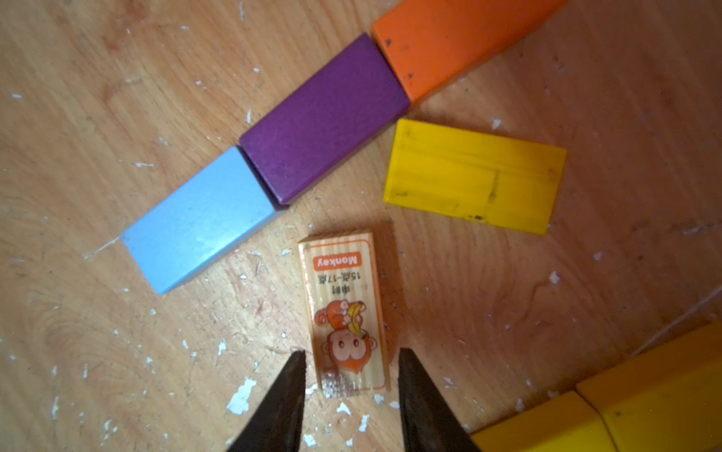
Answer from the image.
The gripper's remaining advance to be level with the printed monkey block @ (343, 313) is 10 mm.
